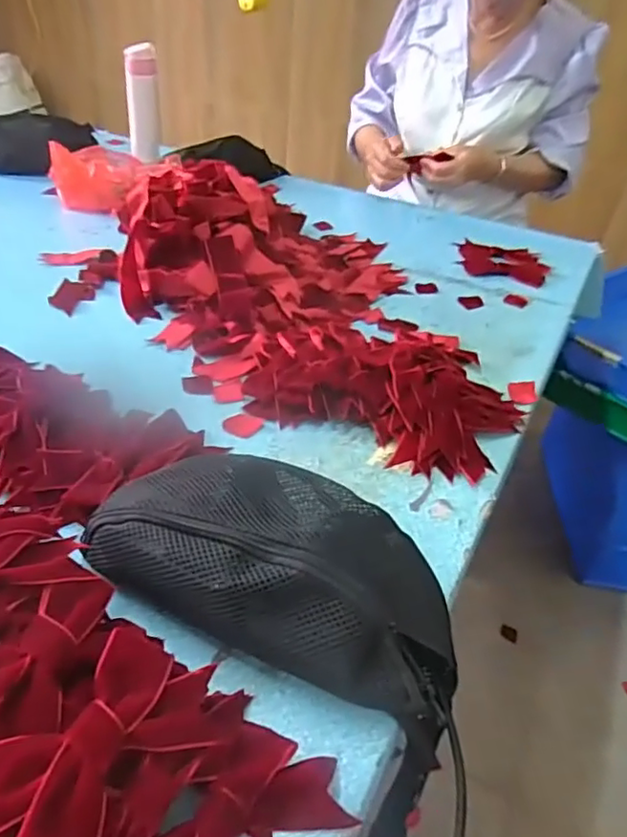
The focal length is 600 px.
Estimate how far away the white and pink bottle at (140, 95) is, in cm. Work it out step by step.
Opposite edges: (139, 42), (147, 163)
Physical size ~ 24.9 cm
Apparent size = sqrt((147 - 139)**2 + (163 - 42)**2) = 121 px
Distance from the camera = focal length * physical size / apparent size = 600 * 24.9 / 121 = 123.5 cm
